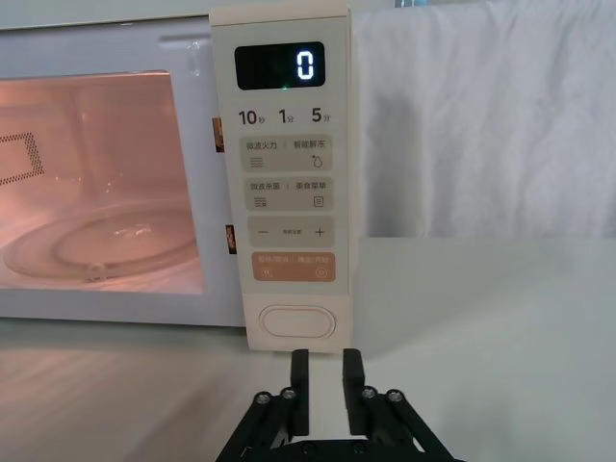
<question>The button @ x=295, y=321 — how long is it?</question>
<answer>Somewhere around 5.7 centimetres.</answer>
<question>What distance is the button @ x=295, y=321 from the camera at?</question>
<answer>Around 28.5 centimetres.</answer>
